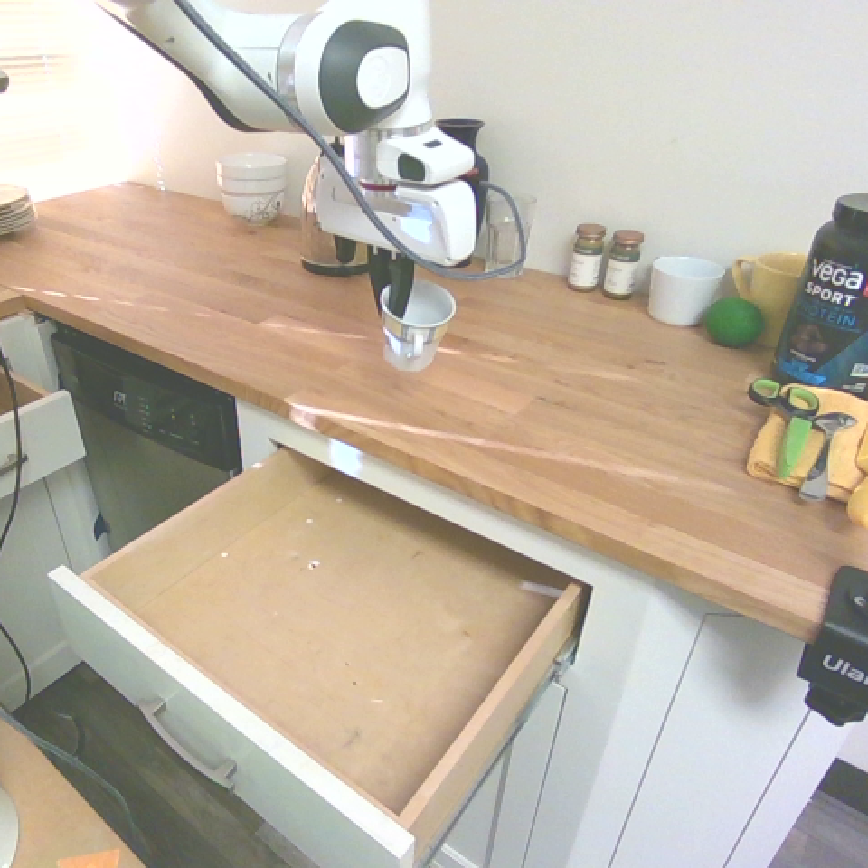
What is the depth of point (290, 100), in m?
0.594
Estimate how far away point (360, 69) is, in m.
0.569
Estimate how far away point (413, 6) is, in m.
0.615
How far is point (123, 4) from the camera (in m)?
0.457
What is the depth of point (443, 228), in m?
0.678
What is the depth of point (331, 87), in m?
0.568
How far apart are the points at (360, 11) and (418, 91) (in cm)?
10.0
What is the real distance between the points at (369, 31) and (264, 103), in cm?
10.7
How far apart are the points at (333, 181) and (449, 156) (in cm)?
15.3
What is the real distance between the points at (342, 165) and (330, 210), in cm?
5.3
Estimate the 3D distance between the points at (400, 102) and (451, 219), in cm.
11.4
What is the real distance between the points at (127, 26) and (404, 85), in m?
0.232
